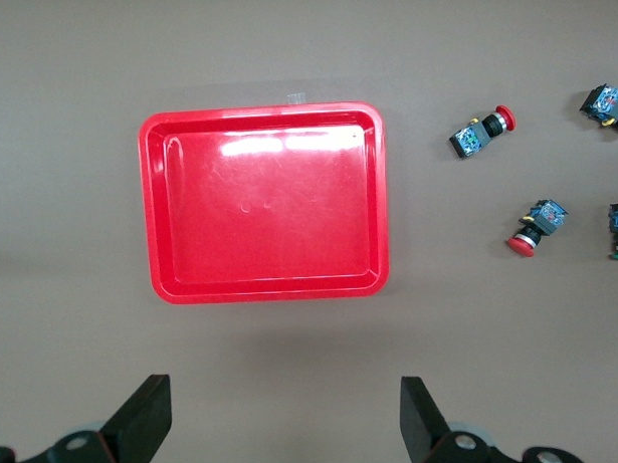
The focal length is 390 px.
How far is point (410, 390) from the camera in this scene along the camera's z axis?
13.6 centimetres

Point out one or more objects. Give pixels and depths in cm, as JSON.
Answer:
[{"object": "red tray", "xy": [263, 192], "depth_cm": 55.4}]

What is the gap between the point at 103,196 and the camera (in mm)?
562

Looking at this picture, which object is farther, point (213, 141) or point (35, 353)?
point (35, 353)

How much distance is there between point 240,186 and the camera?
0.554 metres

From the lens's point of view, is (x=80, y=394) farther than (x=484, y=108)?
Yes

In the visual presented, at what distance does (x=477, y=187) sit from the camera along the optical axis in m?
0.547

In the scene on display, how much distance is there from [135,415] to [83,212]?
0.530 m

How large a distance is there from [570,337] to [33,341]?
802mm

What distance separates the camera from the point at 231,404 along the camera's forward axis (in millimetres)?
586

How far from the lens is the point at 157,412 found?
0.136m

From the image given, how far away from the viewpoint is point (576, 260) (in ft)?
1.812

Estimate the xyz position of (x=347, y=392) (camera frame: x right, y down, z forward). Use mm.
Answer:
(57, 241, 578)

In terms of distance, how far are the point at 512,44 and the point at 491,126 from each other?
0.123 metres

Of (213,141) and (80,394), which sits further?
(80,394)

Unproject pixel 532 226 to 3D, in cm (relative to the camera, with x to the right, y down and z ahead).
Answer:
(30.5, -0.7, 52.8)

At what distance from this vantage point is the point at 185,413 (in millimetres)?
590

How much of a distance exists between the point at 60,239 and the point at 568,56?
0.762 m
